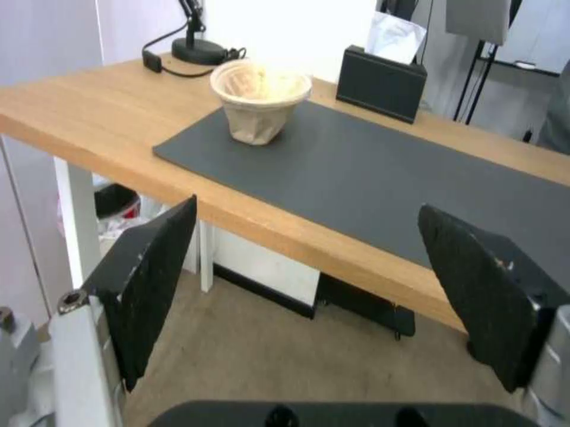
Operator: Pick the nearer of pixel <169, 261> and pixel <142, 76>.
Robot: pixel <169, 261>
Operator: From the camera, how far is pixel <526, 72> (inches)?
Robot: roughly 96 inches
Operator: What distance separates pixel <143, 75> from the camera (inches)?
Robot: roughly 21 inches
Operator: Measure the straight-line distance from pixel <335, 32> to pixel <169, 261>. Report lengths in inches.
Robot: roughly 34 inches
Operator: Say the depth of pixel <358, 340>. Report lengths in inches.
Robot: roughly 49 inches
Operator: What depth would a depth sensor at the camera report for pixel <335, 32> (inches)?
Robot: roughly 33 inches
Operator: What distance is pixel <338, 357> from the camera at (inches)?
Robot: roughly 47 inches
